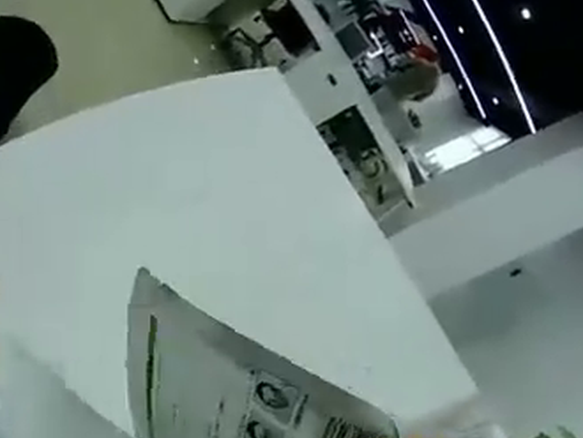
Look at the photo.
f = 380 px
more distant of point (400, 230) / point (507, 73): point (507, 73)
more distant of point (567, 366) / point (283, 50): point (283, 50)
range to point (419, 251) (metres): 2.78
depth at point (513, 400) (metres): 2.23
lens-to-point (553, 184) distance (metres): 2.28
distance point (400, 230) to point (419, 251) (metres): 0.23
